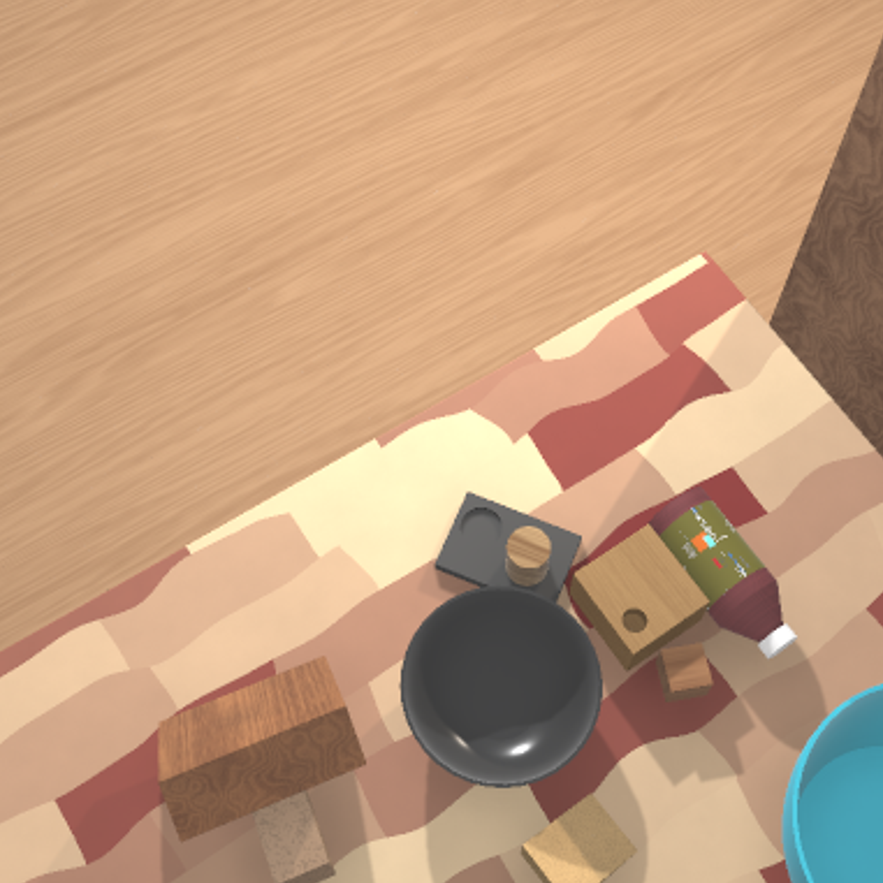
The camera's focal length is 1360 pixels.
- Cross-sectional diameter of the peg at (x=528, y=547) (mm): 37
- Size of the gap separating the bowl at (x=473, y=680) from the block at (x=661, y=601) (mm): 24
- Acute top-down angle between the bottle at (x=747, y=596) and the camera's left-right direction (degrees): 57
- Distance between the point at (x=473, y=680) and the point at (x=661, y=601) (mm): 170
